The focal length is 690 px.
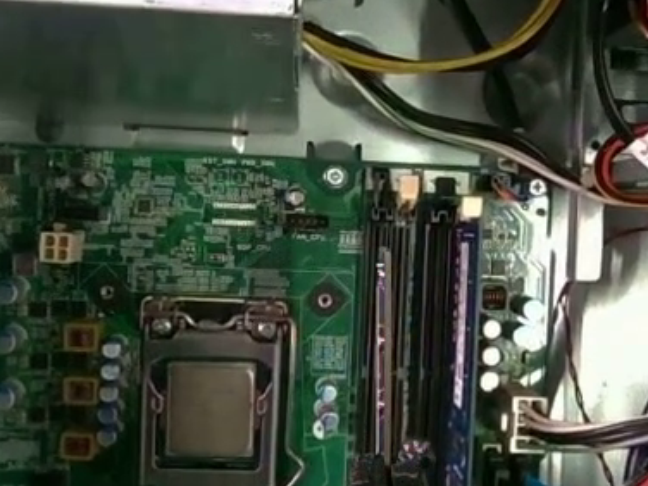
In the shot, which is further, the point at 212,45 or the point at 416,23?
the point at 416,23

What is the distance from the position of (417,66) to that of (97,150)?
0.371ft

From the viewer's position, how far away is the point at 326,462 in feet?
0.801

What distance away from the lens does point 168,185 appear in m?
0.238

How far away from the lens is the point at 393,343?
0.239m

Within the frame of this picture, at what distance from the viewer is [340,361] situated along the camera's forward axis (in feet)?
0.797

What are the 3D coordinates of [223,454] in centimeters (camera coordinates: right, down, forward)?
(-3.4, 7.2, 23.6)

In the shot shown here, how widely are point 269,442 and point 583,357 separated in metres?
0.122

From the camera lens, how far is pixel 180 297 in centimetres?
23.7

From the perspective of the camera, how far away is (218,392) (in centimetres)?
23.5

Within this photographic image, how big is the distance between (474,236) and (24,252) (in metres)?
0.151

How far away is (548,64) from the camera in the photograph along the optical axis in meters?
0.251

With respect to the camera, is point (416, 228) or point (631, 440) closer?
point (631, 440)

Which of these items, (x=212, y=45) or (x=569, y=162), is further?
(x=569, y=162)

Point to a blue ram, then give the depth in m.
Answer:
[461, 345], 0.228 m

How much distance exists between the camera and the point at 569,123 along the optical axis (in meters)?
0.252

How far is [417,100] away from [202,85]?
112 mm

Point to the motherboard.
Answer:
(143,209)

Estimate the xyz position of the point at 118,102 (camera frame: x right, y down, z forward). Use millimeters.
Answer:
(-58, -39, 191)
